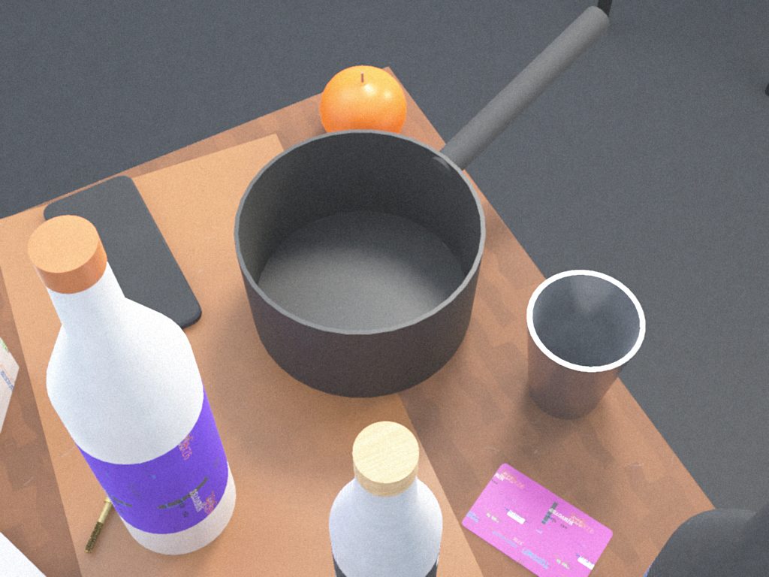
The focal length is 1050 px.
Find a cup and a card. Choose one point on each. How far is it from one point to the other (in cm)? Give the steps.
Cup: pixel (581, 337), depth ~ 74.2 cm
Card: pixel (536, 527), depth ~ 69.6 cm
Offset in the image plane ~ 12.9 cm
Depth offset = 74.2 - 69.6 = 4.6 cm
Straight-line distance = sqrt(offset in the image plane**2 + depth offset**2) = sqrt(12.9**2 + 4.6**2) = 13.7 cm
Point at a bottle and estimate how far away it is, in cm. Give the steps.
Pixel: (131, 397)
Edges: (62, 421), (189, 345)
Apparent size = sqrt((189 - 62)**2 + (421 - 345)**2) = 148 px
Real size ~ 7.4 cm
Distance from the camera = focal length * real size / apparent size = 1050 * 7.4 / 148 = 52.5 cm
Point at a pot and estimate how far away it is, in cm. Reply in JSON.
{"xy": [378, 242], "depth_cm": 81.4}
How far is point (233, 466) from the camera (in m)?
0.719
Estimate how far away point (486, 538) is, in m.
0.692
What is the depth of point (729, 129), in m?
2.072
